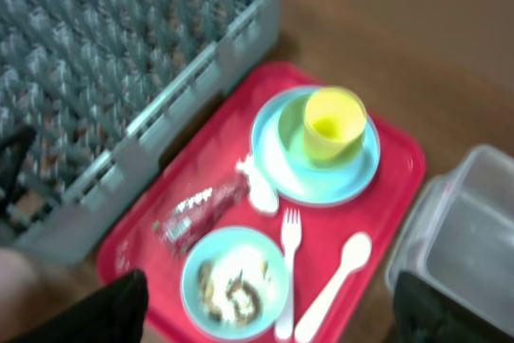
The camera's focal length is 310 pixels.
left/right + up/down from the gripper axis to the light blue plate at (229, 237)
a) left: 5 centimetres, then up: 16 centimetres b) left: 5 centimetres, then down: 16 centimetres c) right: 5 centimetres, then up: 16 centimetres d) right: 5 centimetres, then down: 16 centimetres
b) left: 5 centimetres, then down: 16 centimetres
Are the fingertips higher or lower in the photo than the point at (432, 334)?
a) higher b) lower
a) higher
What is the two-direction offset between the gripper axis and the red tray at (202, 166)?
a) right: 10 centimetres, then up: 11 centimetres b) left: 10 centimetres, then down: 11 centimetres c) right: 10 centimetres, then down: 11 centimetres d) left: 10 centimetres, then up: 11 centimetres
b) left: 10 centimetres, then down: 11 centimetres
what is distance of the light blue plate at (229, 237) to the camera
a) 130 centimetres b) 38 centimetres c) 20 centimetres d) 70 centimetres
b) 38 centimetres
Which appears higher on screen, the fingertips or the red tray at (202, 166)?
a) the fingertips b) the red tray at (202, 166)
b) the red tray at (202, 166)
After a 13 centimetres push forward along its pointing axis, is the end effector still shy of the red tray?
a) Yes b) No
a) Yes
